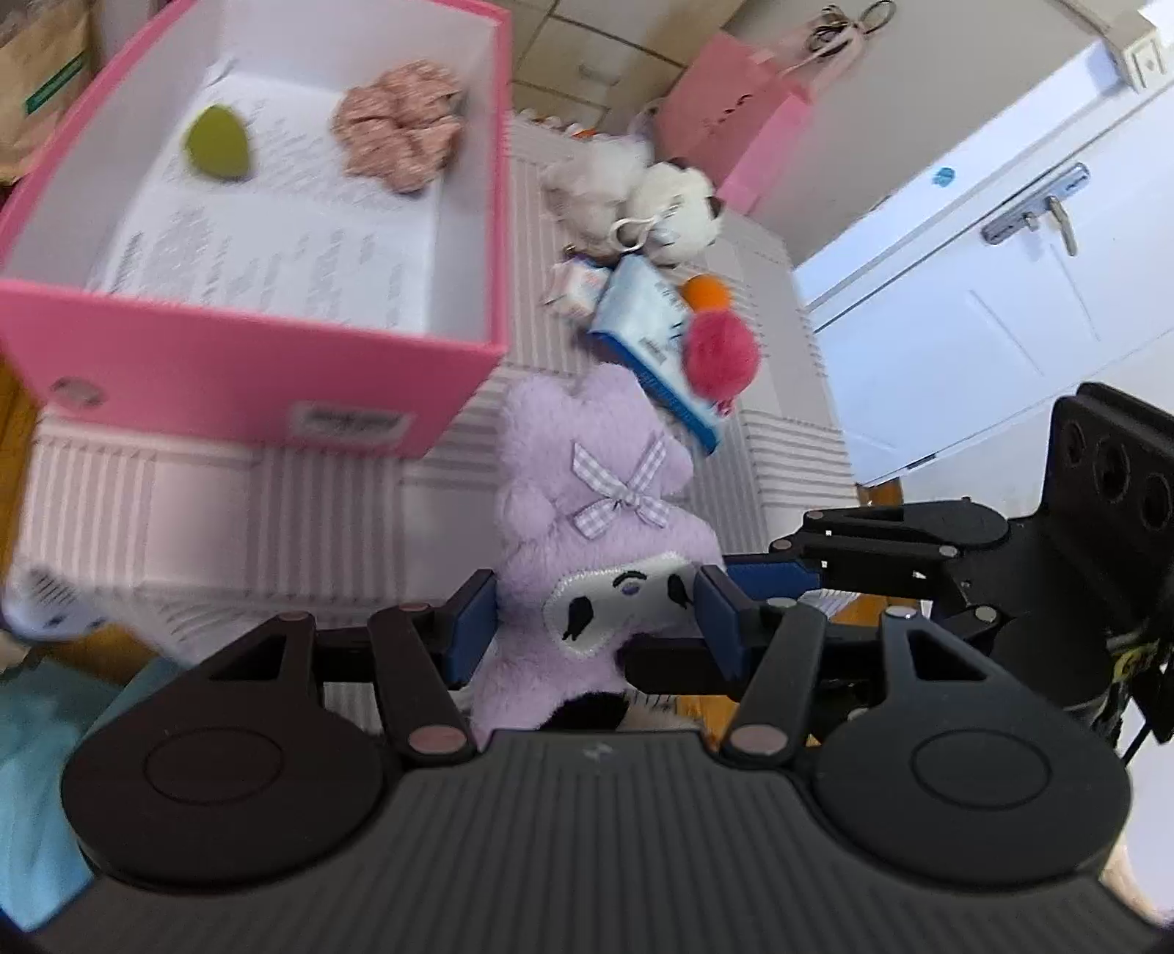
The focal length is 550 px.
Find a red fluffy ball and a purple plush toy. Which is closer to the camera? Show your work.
Red fluffy ball: at (723, 356), depth ~ 32.7 cm
Purple plush toy: at (601, 561), depth ~ 14.6 cm
Comparison: 14.6 < 32.7
Closer to the camera: purple plush toy
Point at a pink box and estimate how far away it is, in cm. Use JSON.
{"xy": [303, 303], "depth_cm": 25.2}
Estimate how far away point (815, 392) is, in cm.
48.4
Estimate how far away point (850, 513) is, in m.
0.200
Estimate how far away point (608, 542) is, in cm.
14.8
